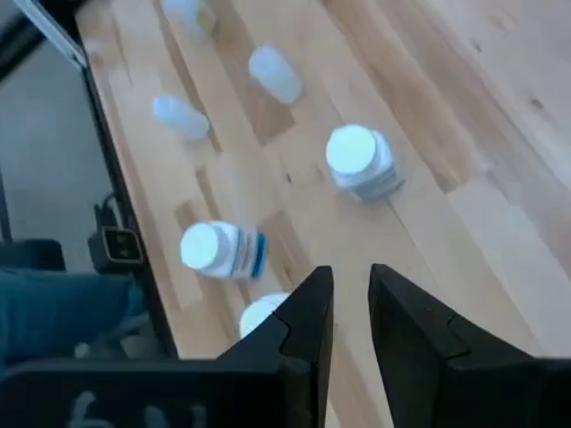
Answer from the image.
Estimate the camera's range to the point at column 125, row 88. In mm, please. -> roughly 552 mm
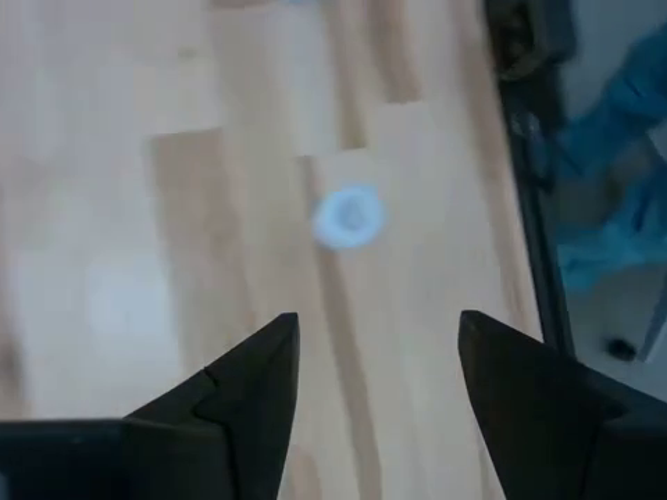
Estimate the camera's range to the point at column 425, row 34. In mm, please. -> roughly 303 mm
